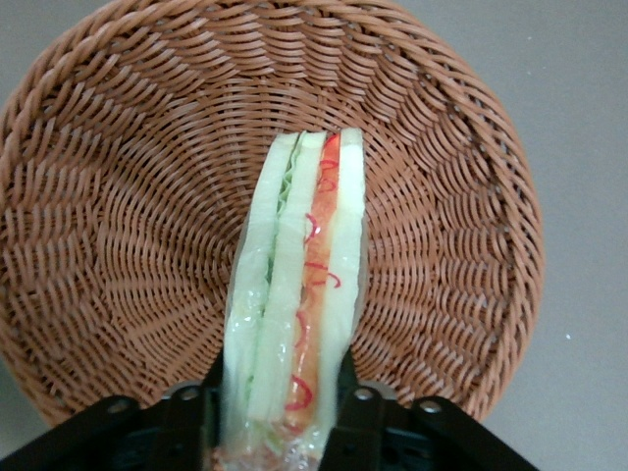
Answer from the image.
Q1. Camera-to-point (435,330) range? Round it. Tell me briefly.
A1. The distance from the camera to point (435,330) is 24 cm.

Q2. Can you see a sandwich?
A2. yes

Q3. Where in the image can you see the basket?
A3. (119,196)

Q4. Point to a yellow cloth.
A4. I can't tell, because I don't see any yellow cloth.

